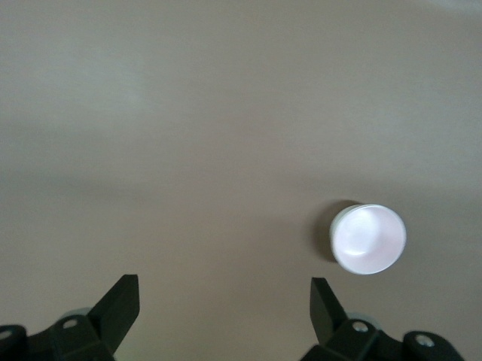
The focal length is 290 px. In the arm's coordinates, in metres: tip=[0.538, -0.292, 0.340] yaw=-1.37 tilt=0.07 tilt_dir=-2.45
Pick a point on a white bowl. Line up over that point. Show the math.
White bowl: pixel (367, 232)
Where the gripper would land: (231, 190)
Gap right in the image ≈ 0.237 m
Gap up in the image ≈ -0.080 m
Image right, in the arm's axes = (cos(yaw), sin(yaw)) = (cos(-1.37), sin(-1.37)) = (0.199, -0.980)
Image up, in the arm's axes = (-sin(yaw), cos(yaw)) = (0.980, 0.199)
Move = gap right × image right + gap up × image up = 0.237 × (0.199, -0.980) + (-0.080) × (0.980, 0.199) = (-0.031, -0.248) m
New position = tip + move = (0.538, -0.292) + (-0.031, -0.248) = (0.507, -0.540) m
Length of the move = √((-0.031)² + (-0.248)²) = 0.250 m
Lined up already (within 0.02 m)? 0.250 ≥ 0.02, so no
